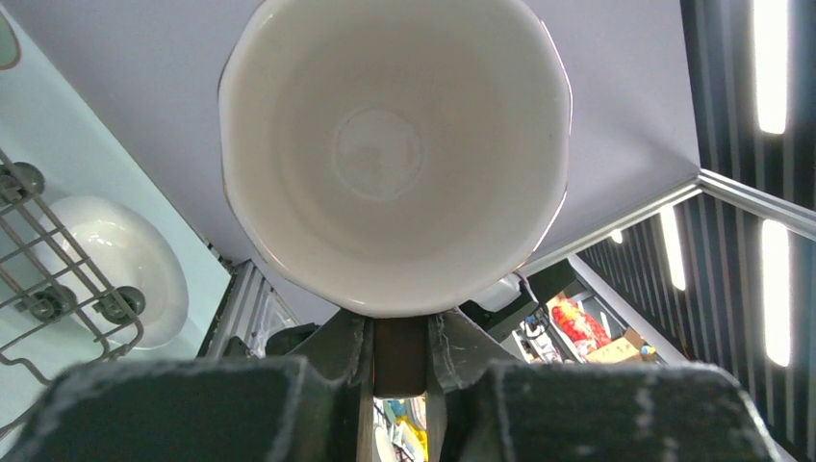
<question>How much left-right adjustment before the fingers are lined up with the white bowl at (395, 98) (centimeters)? Answer in a sentence.</question>
<answer>I need to move sideways to line up with the white bowl at (395, 98), and the move is 0.2 cm to the left.</answer>
<question>Left of the end effector or right of it, where's the dish rack at (43, 300)? Answer in a sentence.</question>
<answer>The lateral correction needed for the dish rack at (43, 300) is to the left.</answer>
<question>From where this photo was taken, how far away is the dish rack at (43, 300) (centimeters)? Answer in a sentence.</question>
<answer>Measured from the camera, the dish rack at (43, 300) is 34.0 cm away.</answer>
<question>gripper pushed 4 cm where it points... still short of the white bowl at (395, 98)? Write 1 for yes and 0 for no.</question>
<answer>0</answer>
